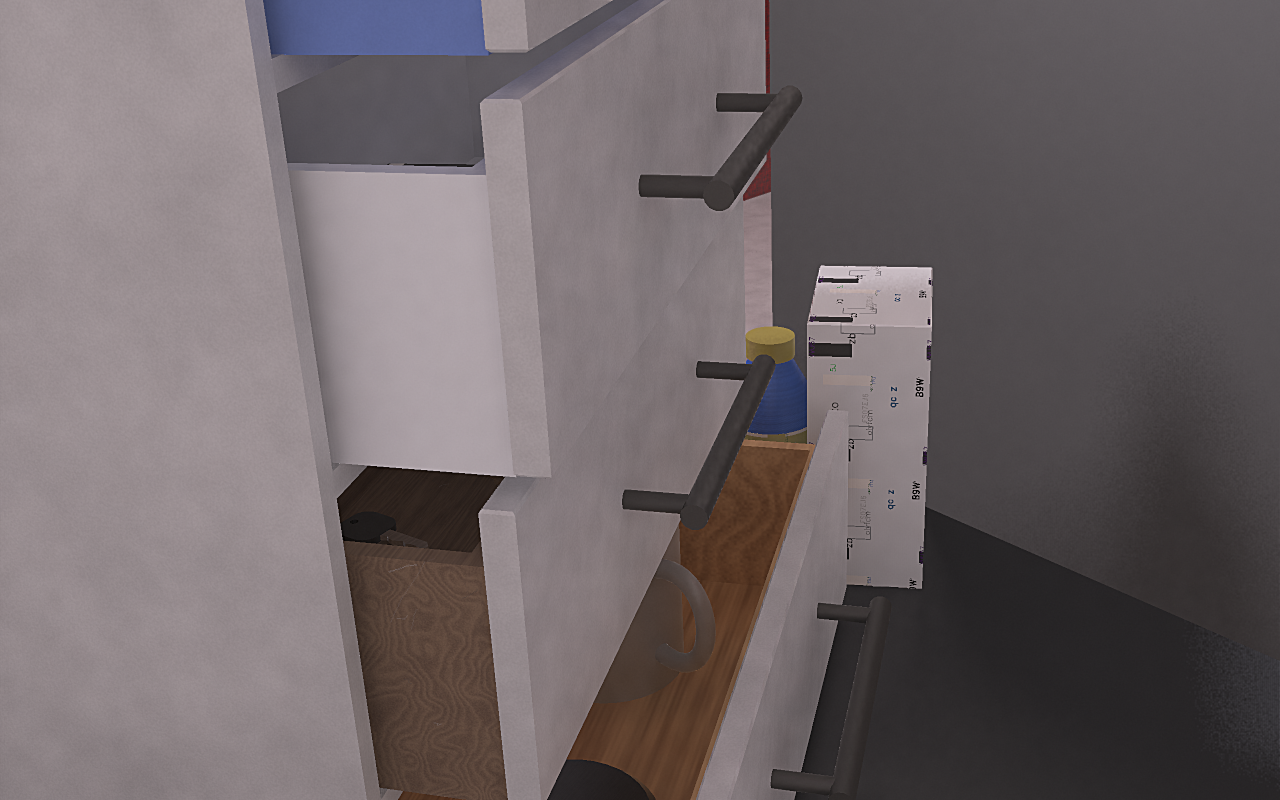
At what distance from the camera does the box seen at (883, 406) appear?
82.0 cm or so.
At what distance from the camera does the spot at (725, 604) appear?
I'd say 83.6 cm.
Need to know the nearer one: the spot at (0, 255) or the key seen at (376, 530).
Looks like the spot at (0, 255).
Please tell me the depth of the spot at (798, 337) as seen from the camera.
It's roughly 139.4 cm from the lens.
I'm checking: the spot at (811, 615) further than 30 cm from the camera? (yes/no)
yes
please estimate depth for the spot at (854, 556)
Close to 86.3 cm.
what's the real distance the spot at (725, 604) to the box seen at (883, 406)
My estimate is 14.5 cm.
